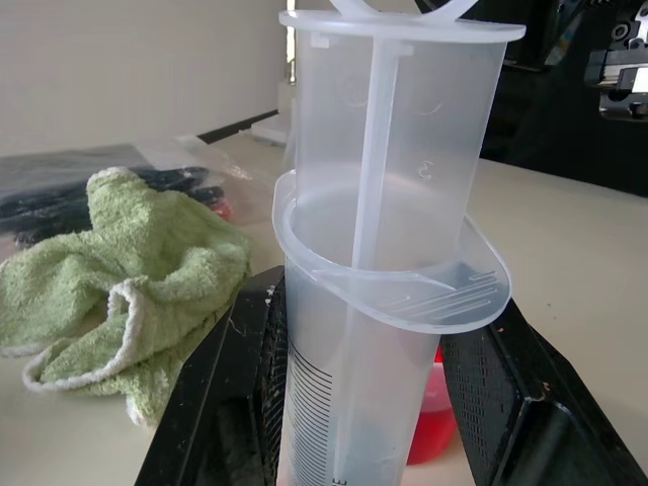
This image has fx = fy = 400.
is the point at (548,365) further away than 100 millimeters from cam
No.
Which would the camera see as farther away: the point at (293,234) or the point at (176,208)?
point at (176,208)
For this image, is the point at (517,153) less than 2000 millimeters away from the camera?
Yes.
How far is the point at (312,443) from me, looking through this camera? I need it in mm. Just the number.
99
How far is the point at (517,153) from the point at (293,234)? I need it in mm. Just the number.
846
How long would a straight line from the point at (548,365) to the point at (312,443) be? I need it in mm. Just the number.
60
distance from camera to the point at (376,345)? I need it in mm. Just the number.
76
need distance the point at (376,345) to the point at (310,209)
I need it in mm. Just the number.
29
